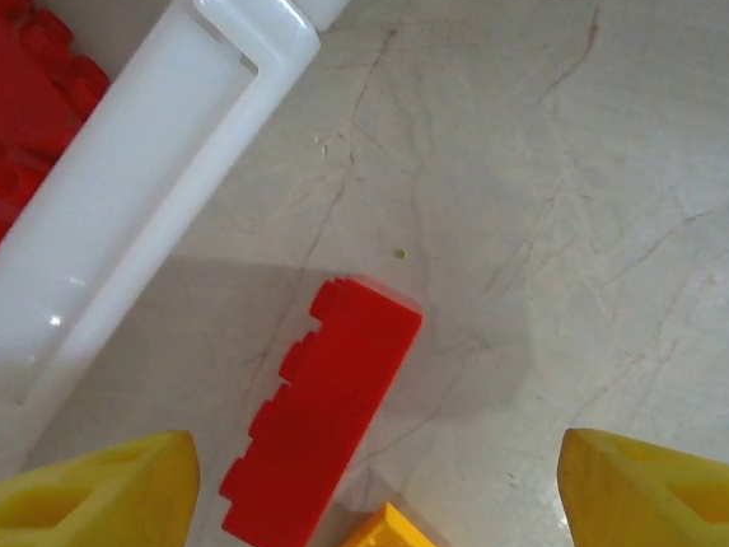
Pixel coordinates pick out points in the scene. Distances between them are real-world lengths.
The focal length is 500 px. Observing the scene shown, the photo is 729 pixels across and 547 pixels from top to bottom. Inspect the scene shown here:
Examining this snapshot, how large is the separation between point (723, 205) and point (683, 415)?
5.7 centimetres

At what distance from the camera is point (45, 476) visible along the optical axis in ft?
0.238

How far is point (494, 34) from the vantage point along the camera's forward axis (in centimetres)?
13.4

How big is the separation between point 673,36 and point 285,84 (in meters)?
0.105

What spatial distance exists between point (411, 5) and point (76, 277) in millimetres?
108

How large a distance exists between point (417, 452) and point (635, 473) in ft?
0.247

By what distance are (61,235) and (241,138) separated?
0.128 ft

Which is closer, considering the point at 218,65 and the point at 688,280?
the point at 218,65

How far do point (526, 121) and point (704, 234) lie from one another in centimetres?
5.6

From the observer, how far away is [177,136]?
0.097 m

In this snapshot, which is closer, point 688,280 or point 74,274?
point 74,274

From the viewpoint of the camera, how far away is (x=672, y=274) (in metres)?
0.132

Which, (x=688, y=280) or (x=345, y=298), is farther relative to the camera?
(x=688, y=280)

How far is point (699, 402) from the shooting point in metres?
0.132

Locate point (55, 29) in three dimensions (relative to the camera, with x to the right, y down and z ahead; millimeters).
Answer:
(-77, -61, 124)

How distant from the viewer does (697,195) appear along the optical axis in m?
0.130

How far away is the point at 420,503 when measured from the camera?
139mm

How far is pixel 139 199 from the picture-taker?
0.098 metres

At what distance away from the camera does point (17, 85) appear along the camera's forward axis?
0.110 metres

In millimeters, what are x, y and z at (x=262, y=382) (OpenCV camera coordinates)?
(-29, 31, 142)

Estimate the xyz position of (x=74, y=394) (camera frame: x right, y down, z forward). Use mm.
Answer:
(-85, 36, 147)
